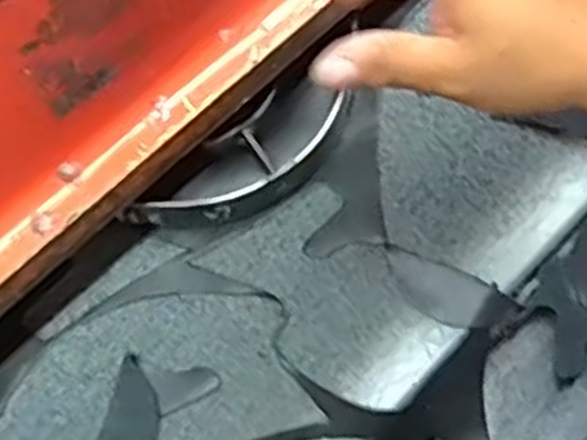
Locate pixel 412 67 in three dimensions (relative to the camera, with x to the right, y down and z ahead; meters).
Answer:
(0.048, -0.061, 0.345)

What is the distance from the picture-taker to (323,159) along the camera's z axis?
1.713ft

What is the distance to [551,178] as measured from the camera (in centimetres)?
50.1

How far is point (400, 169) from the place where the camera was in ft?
1.696

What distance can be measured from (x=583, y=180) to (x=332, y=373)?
18.5cm

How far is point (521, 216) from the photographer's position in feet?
1.625

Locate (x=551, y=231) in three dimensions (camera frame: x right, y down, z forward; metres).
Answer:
(0.149, 0.007, 0.485)

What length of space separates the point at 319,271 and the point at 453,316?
80 mm

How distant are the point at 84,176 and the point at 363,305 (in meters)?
0.161

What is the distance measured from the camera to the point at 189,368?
48.4 cm

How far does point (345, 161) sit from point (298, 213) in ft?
0.140

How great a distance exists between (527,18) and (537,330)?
228 millimetres

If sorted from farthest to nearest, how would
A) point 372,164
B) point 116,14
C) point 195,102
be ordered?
point 372,164
point 195,102
point 116,14

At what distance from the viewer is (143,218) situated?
51.0 centimetres

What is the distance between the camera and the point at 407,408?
0.459m

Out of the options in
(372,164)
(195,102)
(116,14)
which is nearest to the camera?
(116,14)

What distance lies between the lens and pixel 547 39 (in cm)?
32.9

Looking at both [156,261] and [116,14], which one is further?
[156,261]

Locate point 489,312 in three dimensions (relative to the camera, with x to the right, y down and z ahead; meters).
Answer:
(0.109, 0.052, 0.473)

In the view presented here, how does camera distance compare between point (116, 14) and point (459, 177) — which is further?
point (459, 177)

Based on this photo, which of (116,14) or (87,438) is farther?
(87,438)

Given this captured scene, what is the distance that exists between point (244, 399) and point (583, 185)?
0.228 m

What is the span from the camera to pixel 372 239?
0.499m
